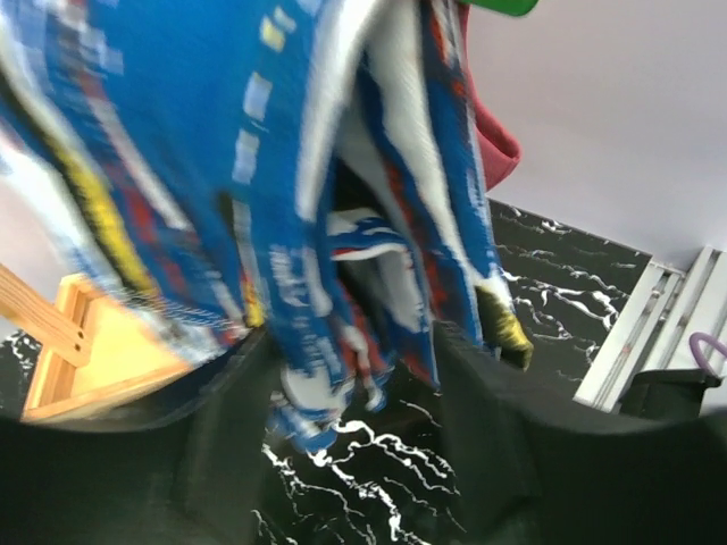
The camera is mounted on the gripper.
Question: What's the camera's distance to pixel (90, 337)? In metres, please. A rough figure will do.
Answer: 0.63

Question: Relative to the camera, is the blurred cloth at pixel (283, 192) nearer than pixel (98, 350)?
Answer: yep

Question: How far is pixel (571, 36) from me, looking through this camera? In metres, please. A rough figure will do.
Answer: 0.48

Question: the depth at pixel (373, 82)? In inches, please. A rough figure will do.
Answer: 4

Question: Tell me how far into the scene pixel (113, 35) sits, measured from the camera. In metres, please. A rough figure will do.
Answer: 0.10

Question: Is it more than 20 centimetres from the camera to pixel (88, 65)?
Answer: nope

